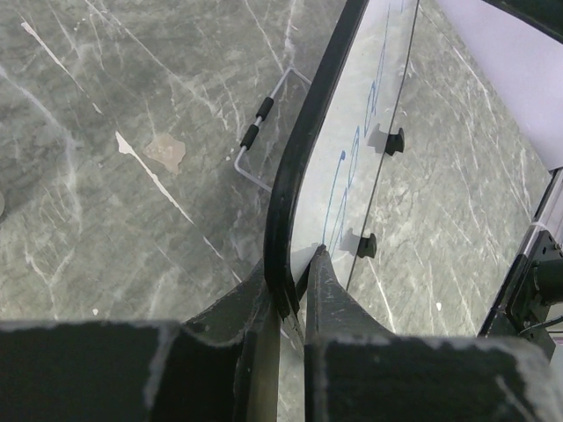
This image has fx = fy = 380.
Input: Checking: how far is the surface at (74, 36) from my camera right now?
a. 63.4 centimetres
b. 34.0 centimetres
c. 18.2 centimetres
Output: b
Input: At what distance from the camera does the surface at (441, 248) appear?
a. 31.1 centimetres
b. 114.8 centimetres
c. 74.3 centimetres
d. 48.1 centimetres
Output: d
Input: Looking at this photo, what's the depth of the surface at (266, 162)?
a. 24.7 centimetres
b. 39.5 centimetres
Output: b
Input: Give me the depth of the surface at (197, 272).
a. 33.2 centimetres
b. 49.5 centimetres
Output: a
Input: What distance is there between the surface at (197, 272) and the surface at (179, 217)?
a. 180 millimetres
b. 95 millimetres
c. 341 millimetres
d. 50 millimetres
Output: d
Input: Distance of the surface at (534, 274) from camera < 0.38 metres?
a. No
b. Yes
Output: a
